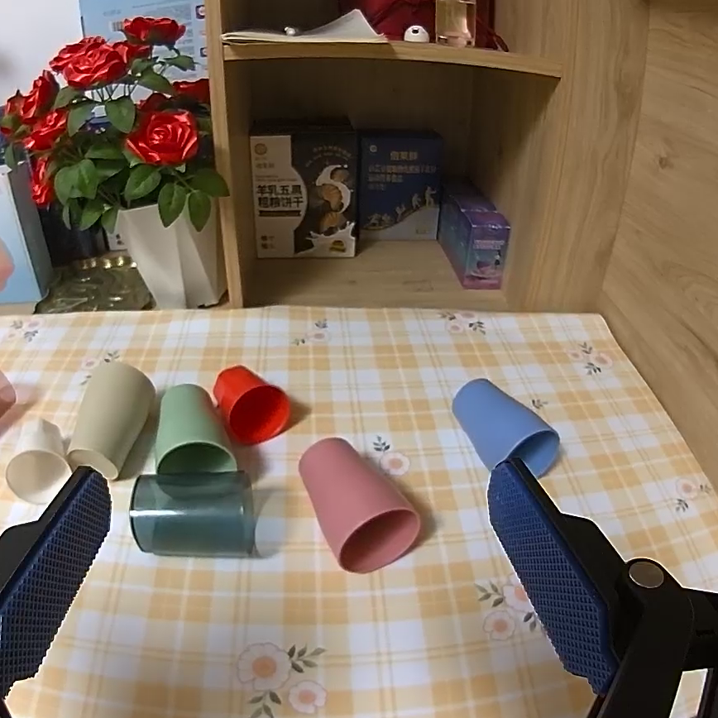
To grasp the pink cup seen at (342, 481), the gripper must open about 6.4 centimeters.
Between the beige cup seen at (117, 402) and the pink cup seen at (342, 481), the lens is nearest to the pink cup.
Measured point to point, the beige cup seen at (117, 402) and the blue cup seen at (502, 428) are 36.7 centimeters apart.
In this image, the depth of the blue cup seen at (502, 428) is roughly 43.4 centimeters.
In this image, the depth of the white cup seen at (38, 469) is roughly 43.5 centimeters.
